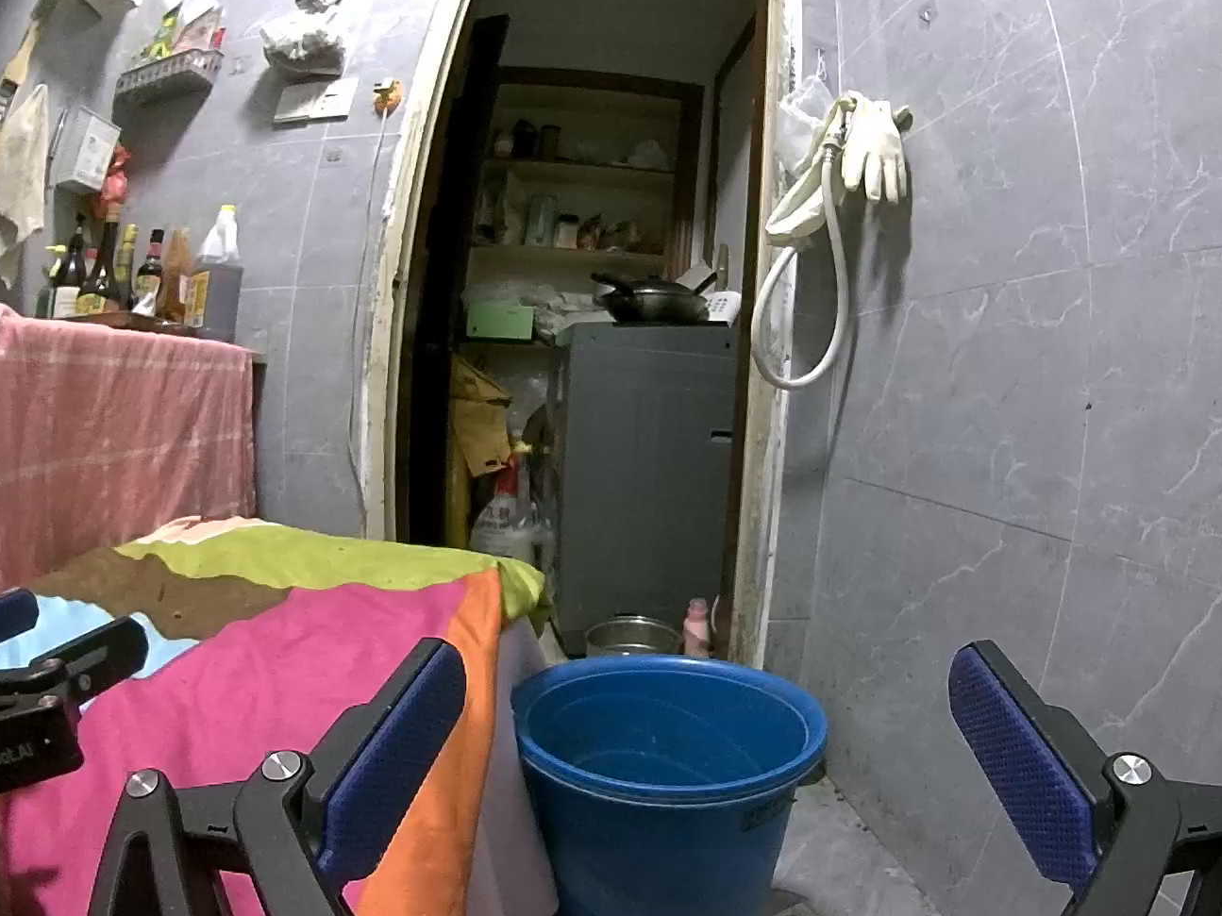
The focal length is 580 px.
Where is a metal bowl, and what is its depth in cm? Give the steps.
Position in the image: (623, 635)
Opposite edges: (585, 636), (680, 634)
Size in pixels = sqrt((680 - 585)^2 + (636 - 634)^2) = 95 px
Physical size ≈ 22.6 cm
Distance from the camera = focal length * physical size / size in pixels = 580 * 22.6 / 95 = 138.0 cm
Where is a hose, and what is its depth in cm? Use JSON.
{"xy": [833, 145], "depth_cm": 86.2}
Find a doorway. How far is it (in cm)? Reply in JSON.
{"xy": [560, 81], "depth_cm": 199.7}
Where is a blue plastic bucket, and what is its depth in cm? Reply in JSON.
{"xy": [665, 767], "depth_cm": 57.8}
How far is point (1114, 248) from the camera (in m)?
0.45
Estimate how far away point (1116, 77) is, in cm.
38.9
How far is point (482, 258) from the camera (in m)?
2.05
